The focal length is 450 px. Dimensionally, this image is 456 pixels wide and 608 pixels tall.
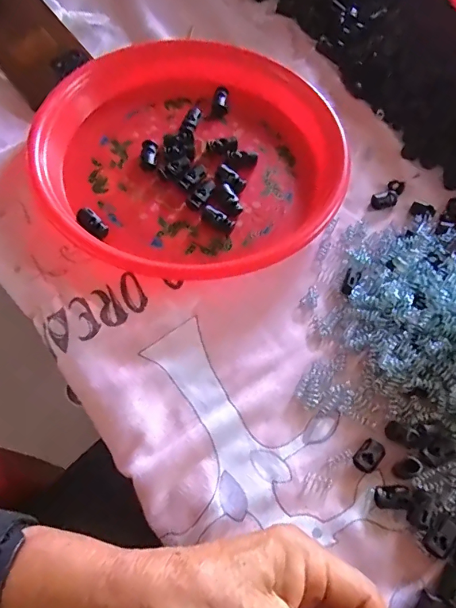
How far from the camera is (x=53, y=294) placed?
1.049 feet

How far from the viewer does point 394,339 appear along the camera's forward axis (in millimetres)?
307

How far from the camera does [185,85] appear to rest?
0.409 m

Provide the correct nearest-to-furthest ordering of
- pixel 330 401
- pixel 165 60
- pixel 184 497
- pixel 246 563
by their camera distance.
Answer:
1. pixel 246 563
2. pixel 184 497
3. pixel 330 401
4. pixel 165 60

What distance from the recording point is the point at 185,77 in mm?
409

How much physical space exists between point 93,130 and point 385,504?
35.8 cm

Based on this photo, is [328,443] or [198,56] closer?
[328,443]

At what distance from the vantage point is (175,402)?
0.956 ft

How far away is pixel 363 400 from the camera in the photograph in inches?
11.78

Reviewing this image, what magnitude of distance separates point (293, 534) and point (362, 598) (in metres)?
0.040

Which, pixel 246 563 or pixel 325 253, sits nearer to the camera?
pixel 246 563

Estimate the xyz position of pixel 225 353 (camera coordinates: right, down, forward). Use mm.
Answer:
(-1, 34, 312)

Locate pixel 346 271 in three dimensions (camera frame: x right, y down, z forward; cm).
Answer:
(9.0, -2.5, 34.2)

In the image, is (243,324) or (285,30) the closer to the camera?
(243,324)

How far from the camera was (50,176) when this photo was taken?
34.8 centimetres

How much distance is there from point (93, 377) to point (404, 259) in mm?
241

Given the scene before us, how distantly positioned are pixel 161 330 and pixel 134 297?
33 mm

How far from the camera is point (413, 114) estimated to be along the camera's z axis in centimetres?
41.7

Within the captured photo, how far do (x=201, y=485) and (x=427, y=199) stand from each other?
296 mm

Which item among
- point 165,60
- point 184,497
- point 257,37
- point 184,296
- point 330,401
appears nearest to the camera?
point 184,497

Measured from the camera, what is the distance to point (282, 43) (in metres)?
0.473

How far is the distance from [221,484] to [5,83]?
0.391 metres

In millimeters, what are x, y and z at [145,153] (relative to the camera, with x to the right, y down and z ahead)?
(-69, -126, 376)
